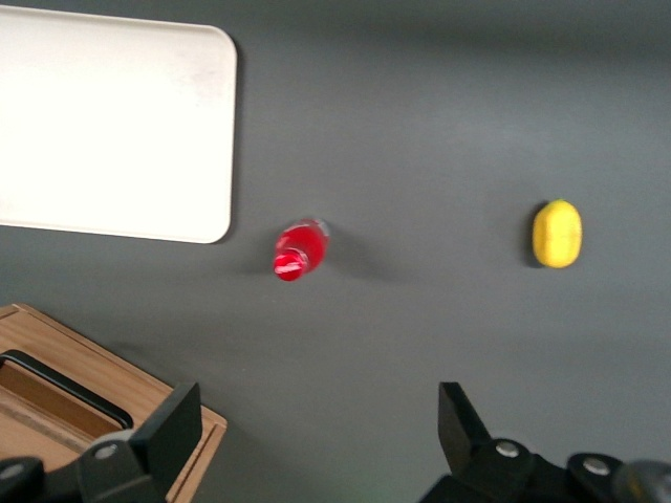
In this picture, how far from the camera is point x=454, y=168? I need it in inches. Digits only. 20.6
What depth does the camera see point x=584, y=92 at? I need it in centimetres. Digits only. 50.6
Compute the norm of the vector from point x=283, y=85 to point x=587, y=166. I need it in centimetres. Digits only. 40.6
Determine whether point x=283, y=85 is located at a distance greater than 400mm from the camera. Yep
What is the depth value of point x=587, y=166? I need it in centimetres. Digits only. 52.3
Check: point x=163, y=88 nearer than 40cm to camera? Nope
